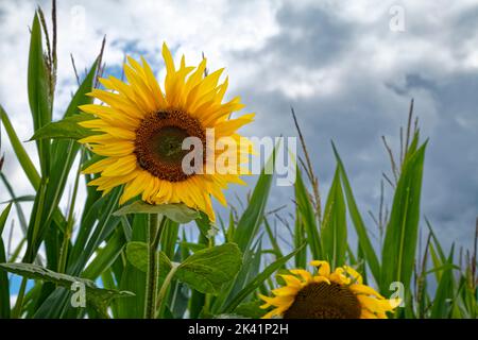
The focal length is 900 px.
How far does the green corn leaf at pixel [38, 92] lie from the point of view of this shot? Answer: The green corn leaf at pixel [38, 92] sits about 144.9 cm away.
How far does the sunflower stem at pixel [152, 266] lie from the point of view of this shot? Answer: The sunflower stem at pixel [152, 266] sits about 101.3 cm away.
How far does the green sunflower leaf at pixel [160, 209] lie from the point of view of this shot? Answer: The green sunflower leaf at pixel [160, 209] sits about 99.6 cm away.
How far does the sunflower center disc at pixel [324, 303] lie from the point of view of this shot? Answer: The sunflower center disc at pixel [324, 303] sits about 122.1 cm away.
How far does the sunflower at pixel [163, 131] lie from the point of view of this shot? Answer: The sunflower at pixel [163, 131] sits about 111.4 cm away.
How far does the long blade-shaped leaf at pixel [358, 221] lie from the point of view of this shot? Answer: The long blade-shaped leaf at pixel [358, 221] sits about 182.5 cm away.
